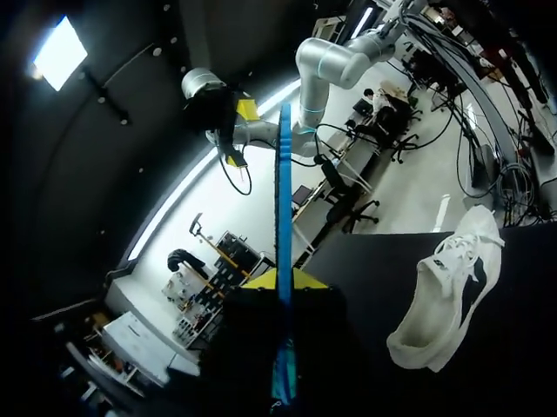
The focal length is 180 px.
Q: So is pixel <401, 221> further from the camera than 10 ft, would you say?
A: no
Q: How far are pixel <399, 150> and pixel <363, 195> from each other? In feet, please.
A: about 3.3 ft
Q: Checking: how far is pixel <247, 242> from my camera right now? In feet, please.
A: about 10.1 ft
